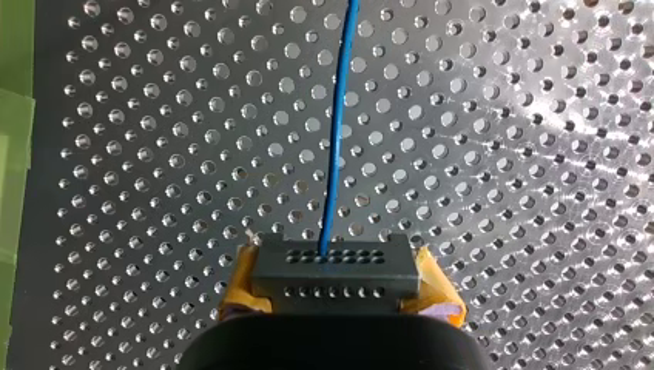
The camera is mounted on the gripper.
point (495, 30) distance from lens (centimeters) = 27
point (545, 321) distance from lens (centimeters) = 31
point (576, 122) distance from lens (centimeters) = 28
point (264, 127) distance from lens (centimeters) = 29
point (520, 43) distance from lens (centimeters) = 27
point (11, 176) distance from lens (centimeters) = 30
